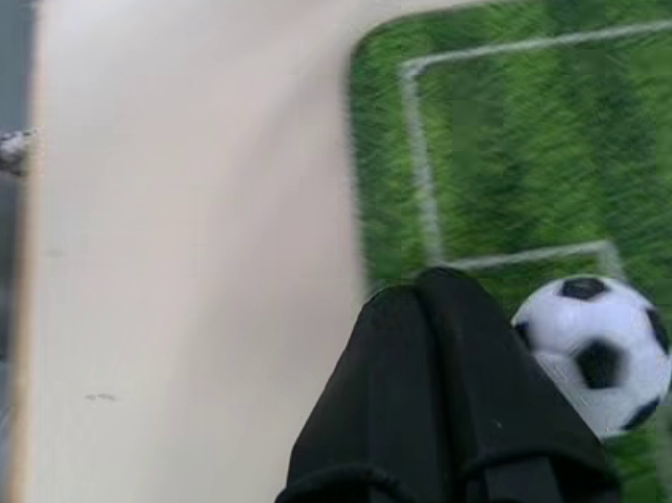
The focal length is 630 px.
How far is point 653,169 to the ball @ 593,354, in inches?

The 3D distance between point 653,169 and the ball @ 593,354 comes to 1.7 inches.

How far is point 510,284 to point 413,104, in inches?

The 3D distance between point 510,284 and point 413,104 comes to 1.5 inches.

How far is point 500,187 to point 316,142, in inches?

The 3D distance between point 500,187 and point 316,142 comes to 1.4 inches.

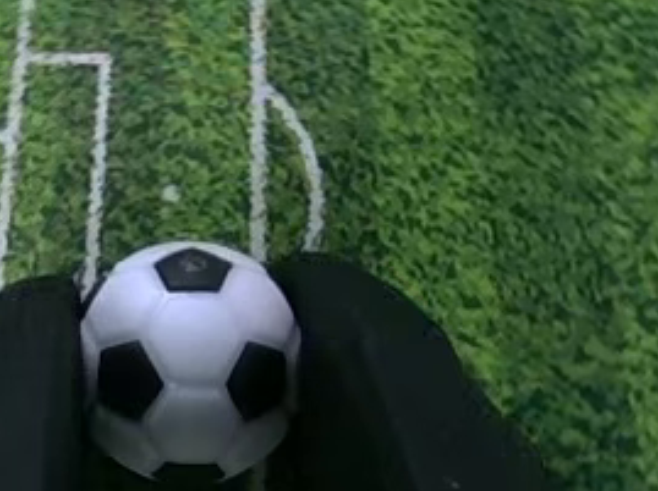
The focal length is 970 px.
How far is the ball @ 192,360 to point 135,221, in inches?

The 3D distance between the ball @ 192,360 and point 135,221 comes to 1.1 inches.

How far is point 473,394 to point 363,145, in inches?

The 3D distance between point 473,394 and point 363,145 comes to 1.6 inches.

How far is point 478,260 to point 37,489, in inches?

The 3D distance between point 478,260 and point 37,489 comes to 2.3 inches.

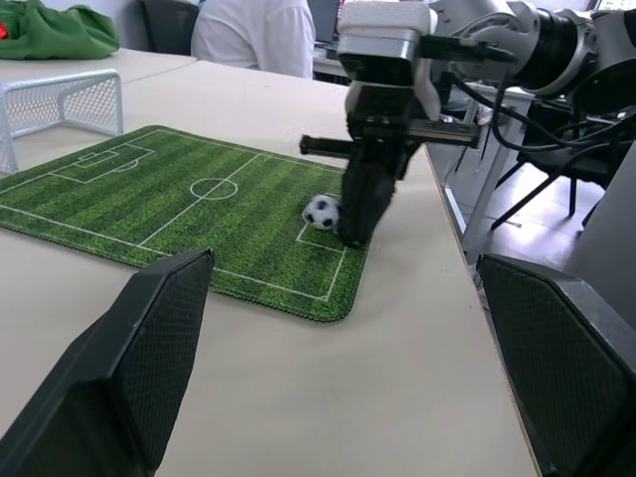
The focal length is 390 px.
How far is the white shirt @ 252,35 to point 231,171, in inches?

The 3D distance between the white shirt @ 252,35 and point 231,171 comes to 29.8 inches.

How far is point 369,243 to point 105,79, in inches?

The 3D distance between point 369,243 and point 105,79 comes to 9.9 inches.

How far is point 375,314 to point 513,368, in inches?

The 3D distance between point 375,314 and point 513,368 comes to 5.3 inches.

